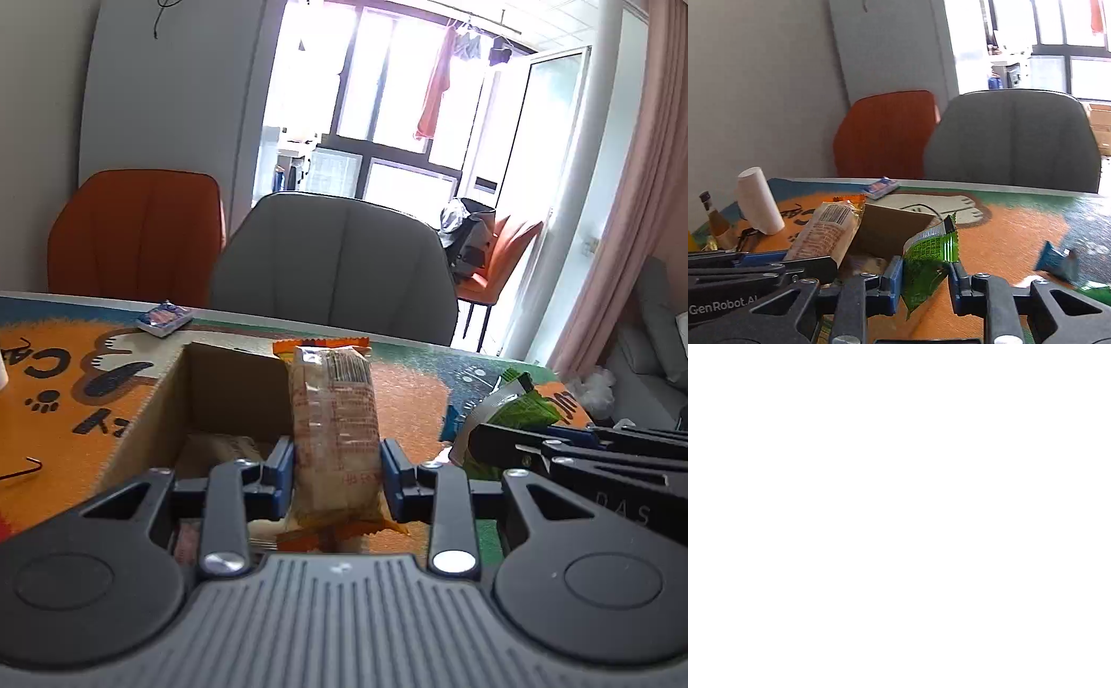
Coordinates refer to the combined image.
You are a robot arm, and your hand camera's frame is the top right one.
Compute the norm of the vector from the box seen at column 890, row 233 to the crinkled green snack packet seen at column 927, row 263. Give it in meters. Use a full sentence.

A string stretched from the box seen at column 890, row 233 to the crinkled green snack packet seen at column 927, row 263 would measure 0.250 m.

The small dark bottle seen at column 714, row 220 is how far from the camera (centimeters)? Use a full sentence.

Seen from the camera, the small dark bottle seen at column 714, row 220 lies at a depth of 49.1 cm.

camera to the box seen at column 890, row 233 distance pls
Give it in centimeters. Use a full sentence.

From where the picture was taken, the box seen at column 890, row 233 is about 36.7 cm away.

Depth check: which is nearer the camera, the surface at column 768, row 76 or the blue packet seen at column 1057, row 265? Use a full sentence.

Between the surface at column 768, row 76 and the blue packet seen at column 1057, row 265, the one closer to the camera is the blue packet seen at column 1057, row 265.

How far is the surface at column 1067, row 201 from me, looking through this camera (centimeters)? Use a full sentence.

Looking through the camera, the surface at column 1067, row 201 is about 43.8 cm away.

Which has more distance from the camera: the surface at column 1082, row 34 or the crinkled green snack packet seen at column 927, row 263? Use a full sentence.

Of the crinkled green snack packet seen at column 927, row 263 and the surface at column 1082, row 34, the one with the larger depth is the surface at column 1082, row 34.

